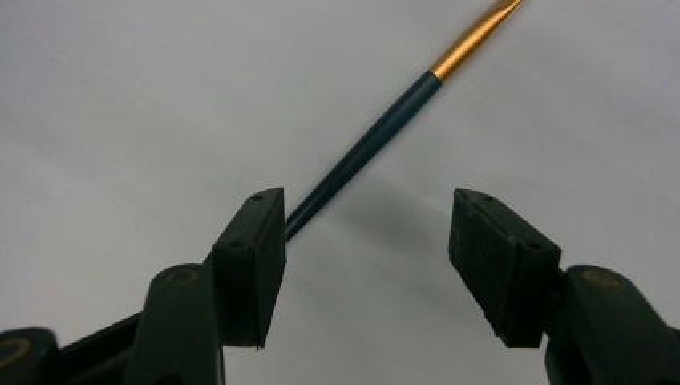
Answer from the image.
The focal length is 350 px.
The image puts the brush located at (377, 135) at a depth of 4.7 inches.
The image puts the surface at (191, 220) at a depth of 5.1 inches.
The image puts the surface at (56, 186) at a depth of 5.1 inches.
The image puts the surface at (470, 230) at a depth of 3.5 inches.
